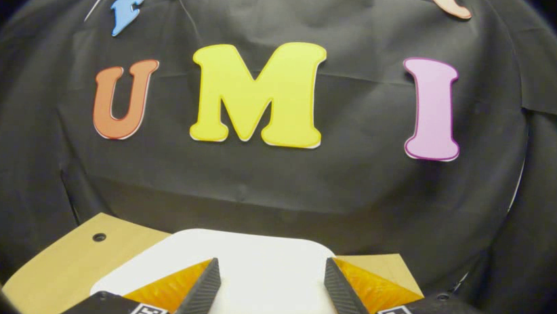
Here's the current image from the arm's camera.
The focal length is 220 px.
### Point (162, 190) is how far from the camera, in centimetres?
Around 58.4 cm.

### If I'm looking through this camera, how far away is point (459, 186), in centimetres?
Looks like 45.1 cm.

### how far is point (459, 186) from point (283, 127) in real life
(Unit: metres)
They're about 0.535 m apart.

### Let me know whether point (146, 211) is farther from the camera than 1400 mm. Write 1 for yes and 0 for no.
0

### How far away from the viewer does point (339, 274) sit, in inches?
The camera is 4.7 in from point (339, 274).

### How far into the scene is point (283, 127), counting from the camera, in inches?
Roughly 20.2 in from the viewpoint.

